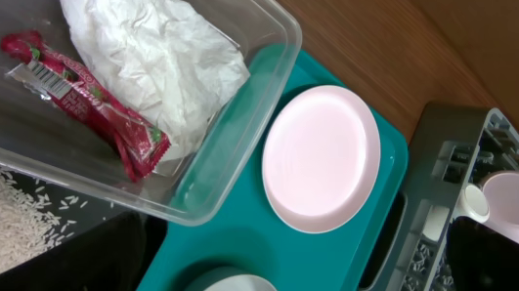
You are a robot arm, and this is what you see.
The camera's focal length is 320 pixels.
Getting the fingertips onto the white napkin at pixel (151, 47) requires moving 12.4 cm left, 0.7 cm up and 19.5 cm forward.
